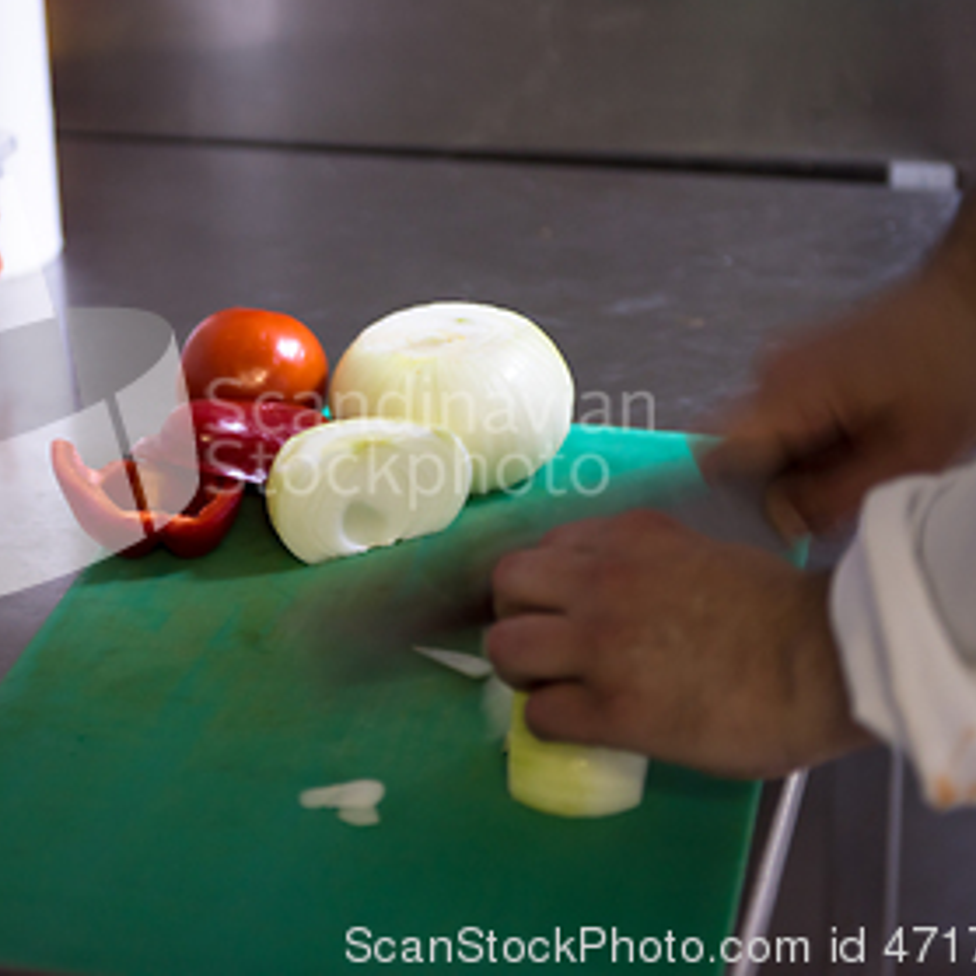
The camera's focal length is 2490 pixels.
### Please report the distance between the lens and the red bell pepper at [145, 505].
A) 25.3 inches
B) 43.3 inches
B

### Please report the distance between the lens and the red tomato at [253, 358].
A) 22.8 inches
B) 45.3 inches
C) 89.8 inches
B

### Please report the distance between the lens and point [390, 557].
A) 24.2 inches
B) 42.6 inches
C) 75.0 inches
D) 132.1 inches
B

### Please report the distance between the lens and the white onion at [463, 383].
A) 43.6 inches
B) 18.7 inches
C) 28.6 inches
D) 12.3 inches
A

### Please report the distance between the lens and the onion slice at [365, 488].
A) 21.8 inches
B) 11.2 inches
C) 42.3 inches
C

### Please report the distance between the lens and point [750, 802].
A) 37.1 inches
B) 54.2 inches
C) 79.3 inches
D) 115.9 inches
A

